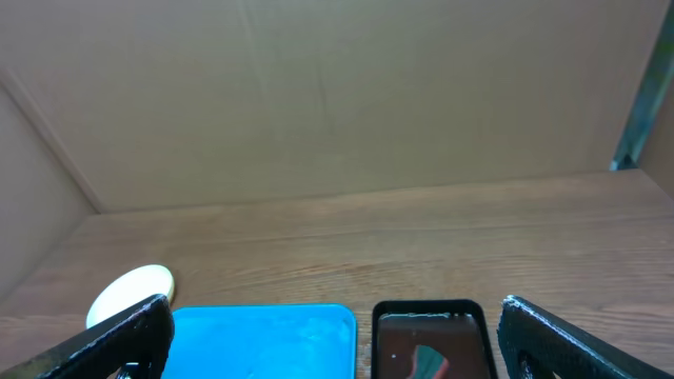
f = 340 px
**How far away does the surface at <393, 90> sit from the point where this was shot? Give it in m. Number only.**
0.779

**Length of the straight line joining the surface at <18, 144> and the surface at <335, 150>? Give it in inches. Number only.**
35.4

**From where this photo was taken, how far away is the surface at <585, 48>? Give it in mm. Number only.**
676

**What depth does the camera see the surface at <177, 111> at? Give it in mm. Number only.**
885

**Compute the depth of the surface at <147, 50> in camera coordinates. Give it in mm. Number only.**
799

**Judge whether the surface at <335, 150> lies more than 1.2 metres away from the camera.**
no

